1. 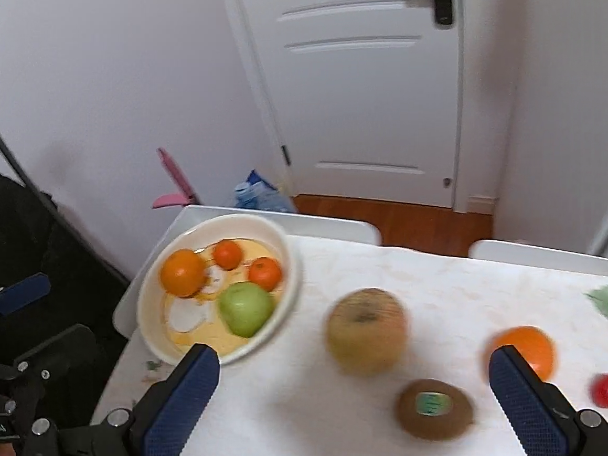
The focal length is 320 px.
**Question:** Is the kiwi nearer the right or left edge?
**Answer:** Right.

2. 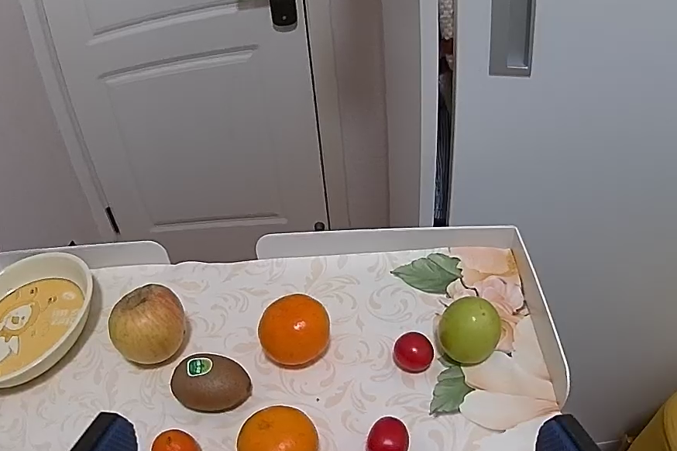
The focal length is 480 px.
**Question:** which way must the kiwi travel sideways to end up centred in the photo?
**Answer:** Right.

